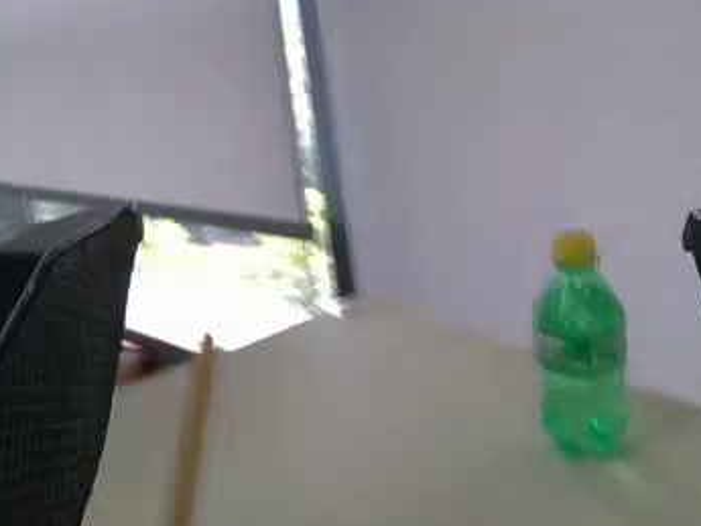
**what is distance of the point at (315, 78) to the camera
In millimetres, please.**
984 millimetres

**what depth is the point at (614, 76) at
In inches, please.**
27.8 inches

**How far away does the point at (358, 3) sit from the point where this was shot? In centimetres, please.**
90.1 centimetres

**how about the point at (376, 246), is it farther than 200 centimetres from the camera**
No

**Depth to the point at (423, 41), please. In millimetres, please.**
853 millimetres

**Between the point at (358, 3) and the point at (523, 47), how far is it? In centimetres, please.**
22.5 centimetres

